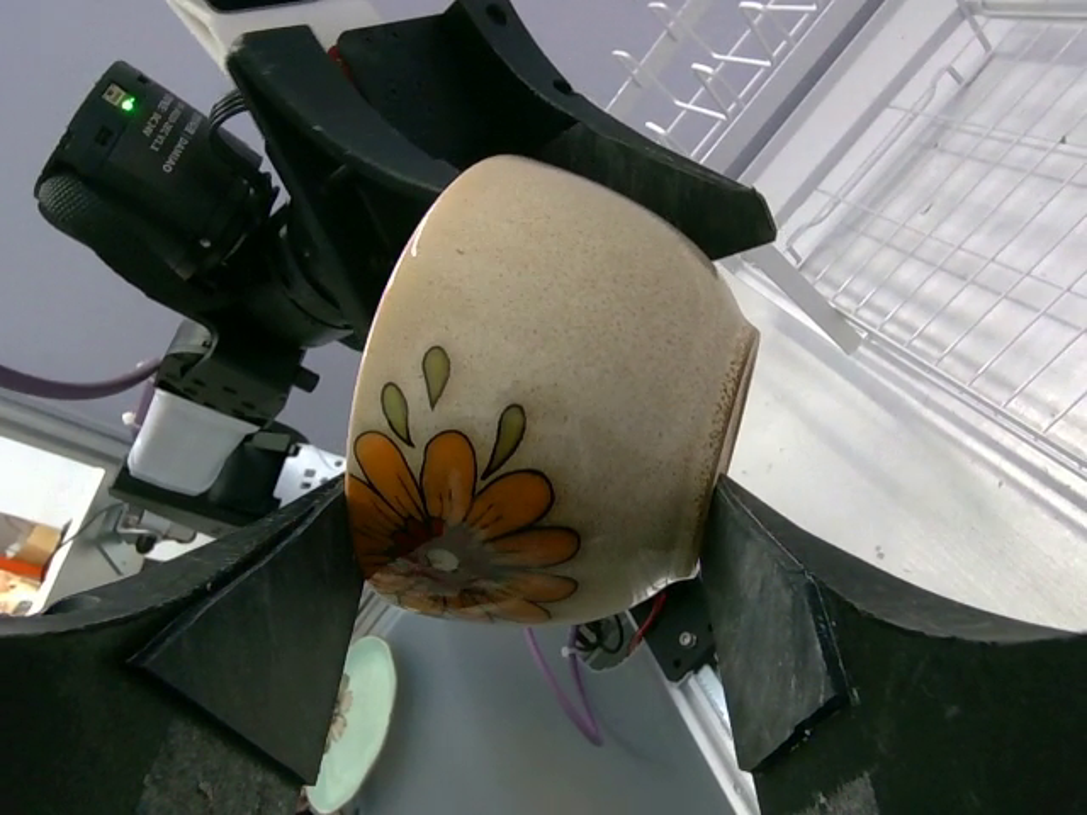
sensor-to-mug near 561,352 distance: 11.9 cm.
required jaw opening for the mug near 561,352: 7.3 cm.
